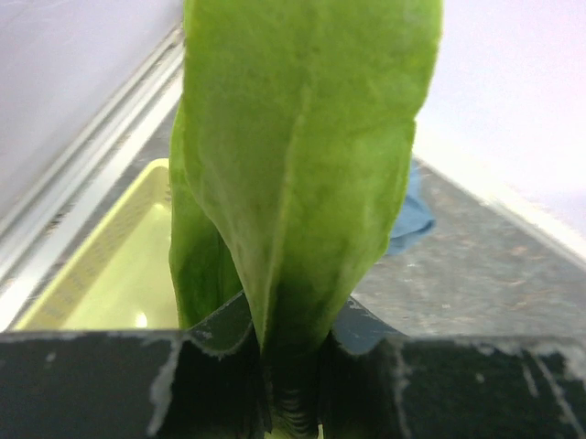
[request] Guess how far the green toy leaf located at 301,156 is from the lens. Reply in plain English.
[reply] Its depth is about 58 millimeters.
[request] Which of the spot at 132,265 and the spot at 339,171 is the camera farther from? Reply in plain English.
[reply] The spot at 132,265, I'd say.
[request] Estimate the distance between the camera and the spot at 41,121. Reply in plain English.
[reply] Estimated at 357 millimeters.
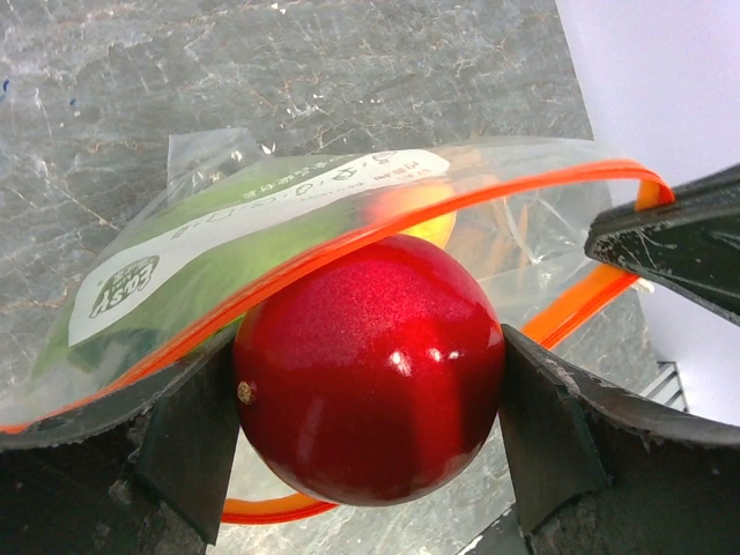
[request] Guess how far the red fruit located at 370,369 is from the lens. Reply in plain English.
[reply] Its depth is about 102 millimeters.
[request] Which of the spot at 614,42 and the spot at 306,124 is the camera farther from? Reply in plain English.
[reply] The spot at 614,42, I'd say.
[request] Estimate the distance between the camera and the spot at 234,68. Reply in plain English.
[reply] Estimated at 340 millimeters.
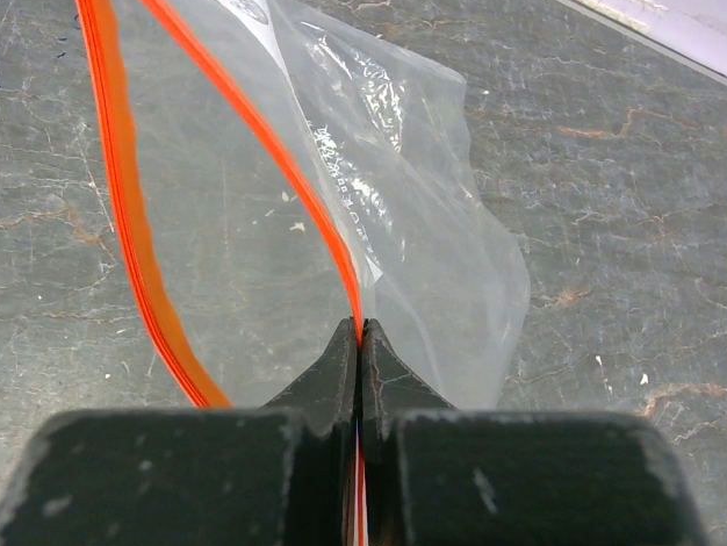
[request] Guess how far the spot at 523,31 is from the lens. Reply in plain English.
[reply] Its depth is about 455 millimeters.
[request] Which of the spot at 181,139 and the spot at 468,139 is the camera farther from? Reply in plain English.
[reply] The spot at 468,139, I'd say.
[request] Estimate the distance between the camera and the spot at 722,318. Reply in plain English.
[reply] Estimated at 425 millimeters.
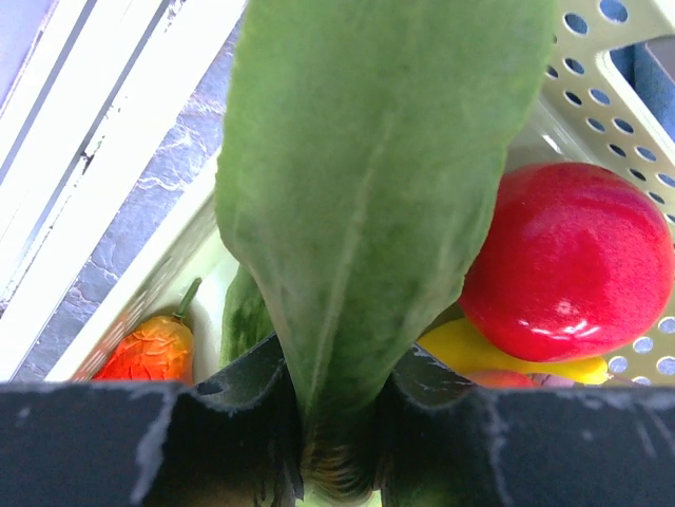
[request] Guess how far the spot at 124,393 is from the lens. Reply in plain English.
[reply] Its depth is about 34 millimeters.
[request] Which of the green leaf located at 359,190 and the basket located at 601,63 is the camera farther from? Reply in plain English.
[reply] The basket, I'd say.
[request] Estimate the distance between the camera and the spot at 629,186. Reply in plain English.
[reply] Estimated at 137 millimeters.
